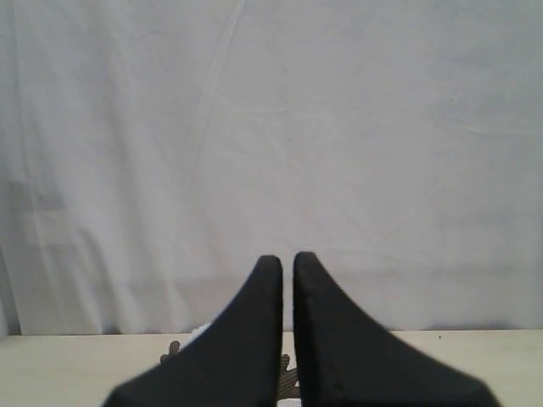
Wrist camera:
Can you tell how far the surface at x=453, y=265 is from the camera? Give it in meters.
Approximately 0.771 m.
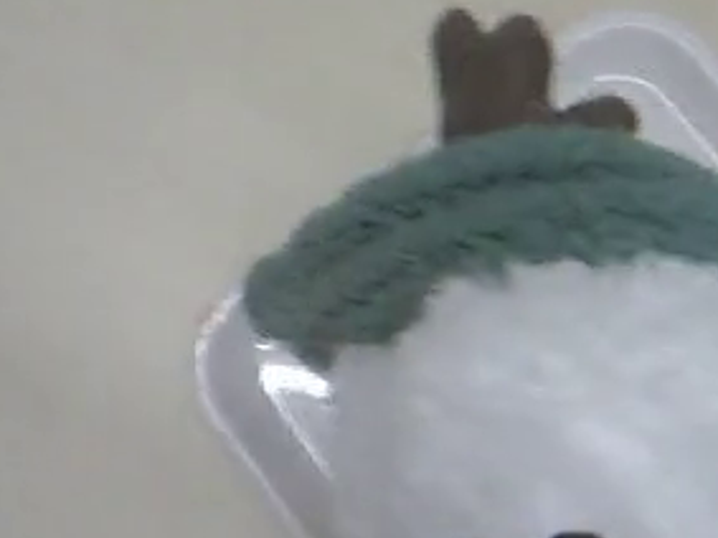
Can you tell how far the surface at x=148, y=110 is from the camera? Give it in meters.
Approximately 0.425 m.
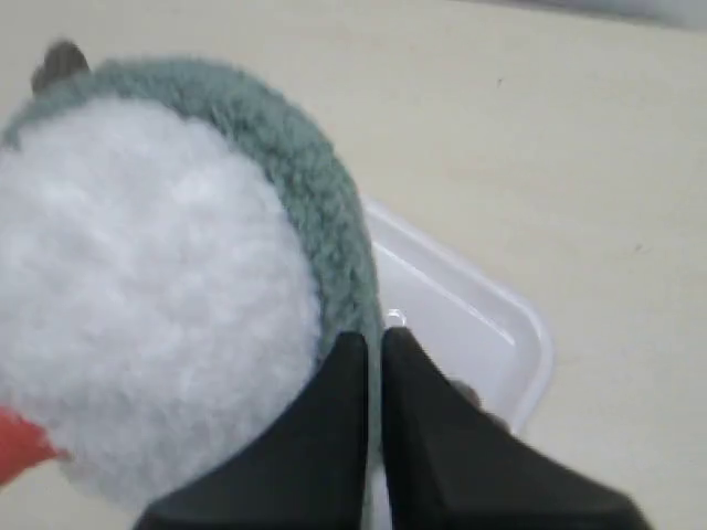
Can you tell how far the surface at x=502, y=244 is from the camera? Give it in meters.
Approximately 0.321 m.
